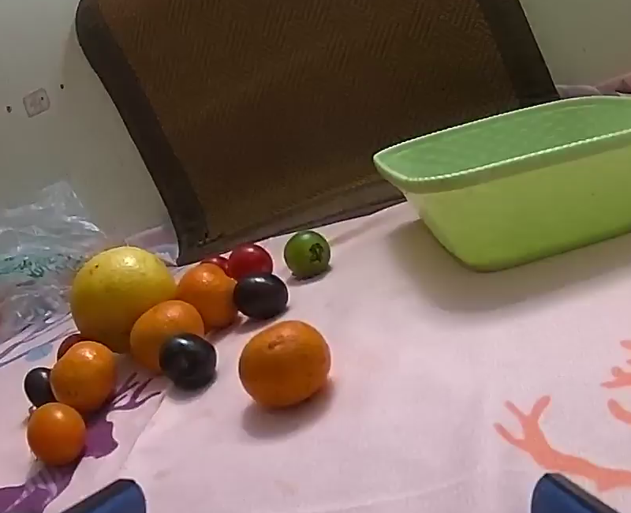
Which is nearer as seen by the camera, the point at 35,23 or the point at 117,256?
the point at 117,256

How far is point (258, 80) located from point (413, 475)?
1.436 feet

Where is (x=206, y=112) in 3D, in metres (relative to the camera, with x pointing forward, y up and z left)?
(0.553, 0.141, 0.105)

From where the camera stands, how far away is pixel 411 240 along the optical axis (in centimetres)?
36.7

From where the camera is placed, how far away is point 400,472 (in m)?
0.174

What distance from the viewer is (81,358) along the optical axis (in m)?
0.285

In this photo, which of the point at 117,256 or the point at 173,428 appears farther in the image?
the point at 117,256

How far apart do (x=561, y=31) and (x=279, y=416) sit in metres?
0.447

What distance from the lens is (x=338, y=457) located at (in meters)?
0.191

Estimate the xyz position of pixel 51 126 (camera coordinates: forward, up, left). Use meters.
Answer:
(0.596, 0.151, 0.289)

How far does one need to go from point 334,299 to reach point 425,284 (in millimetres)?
50

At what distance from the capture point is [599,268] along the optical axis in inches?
9.68

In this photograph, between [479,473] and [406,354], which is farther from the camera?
[406,354]

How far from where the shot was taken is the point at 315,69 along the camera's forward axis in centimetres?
51.9

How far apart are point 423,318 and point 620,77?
1.234ft

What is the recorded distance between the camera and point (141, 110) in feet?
1.860

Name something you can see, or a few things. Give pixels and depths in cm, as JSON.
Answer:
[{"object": "green basket", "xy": [556, 202], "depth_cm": 25.1}]

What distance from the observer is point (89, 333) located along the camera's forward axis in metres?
0.324
